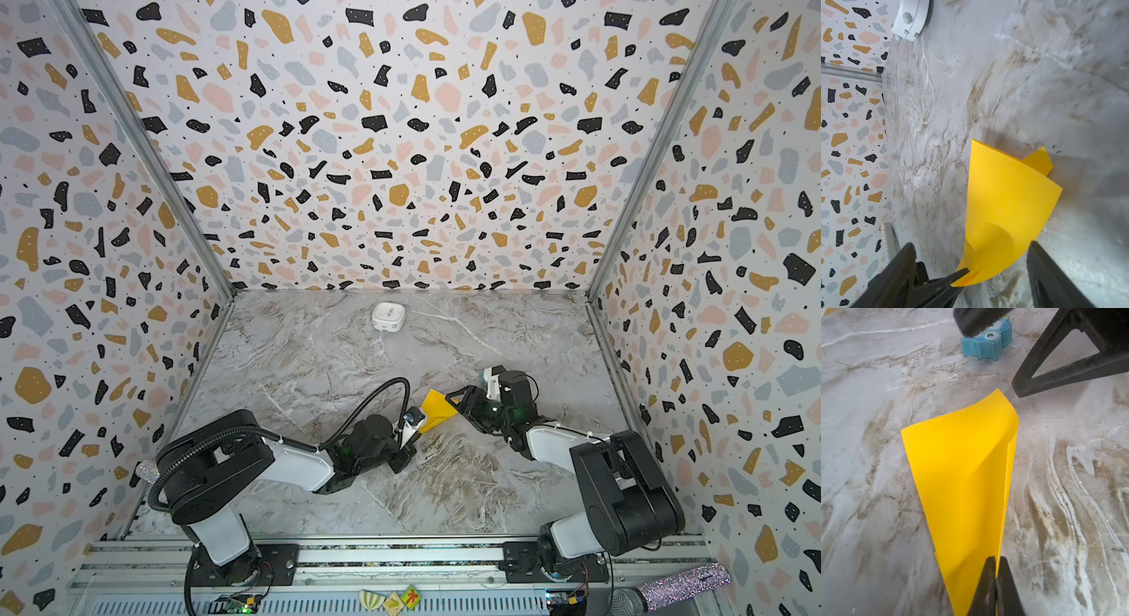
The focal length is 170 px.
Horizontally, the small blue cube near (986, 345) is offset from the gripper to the left.
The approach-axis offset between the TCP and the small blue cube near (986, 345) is 19.0 centimeters.
